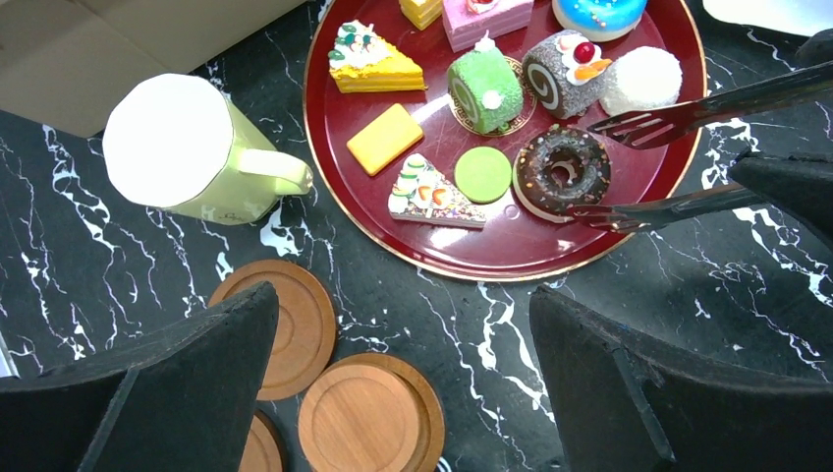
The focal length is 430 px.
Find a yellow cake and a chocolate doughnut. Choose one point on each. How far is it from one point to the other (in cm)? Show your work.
Yellow cake: at (371, 68), depth ≈ 32.4 cm
Chocolate doughnut: at (565, 147), depth ≈ 30.1 cm
Offset across the image ≈ 15.4 cm
Depth offset = 32.4 - 30.1 = 2.3 cm
Straight-line distance = sqrt(offset across the image^2 + depth offset^2) = sqrt(15.4^2 + 2.3^2) = 15.6 cm
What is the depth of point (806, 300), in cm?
30.2
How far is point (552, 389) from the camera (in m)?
0.13
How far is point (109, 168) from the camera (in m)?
0.25
